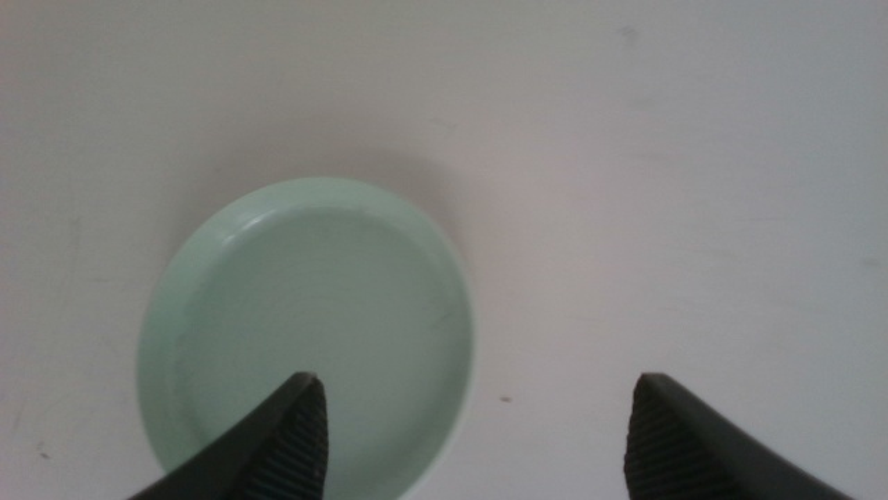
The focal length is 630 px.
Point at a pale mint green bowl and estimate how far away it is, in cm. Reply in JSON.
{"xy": [312, 285], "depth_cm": 35.7}
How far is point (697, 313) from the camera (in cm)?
31.2
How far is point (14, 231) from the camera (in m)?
0.421
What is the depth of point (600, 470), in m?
0.308
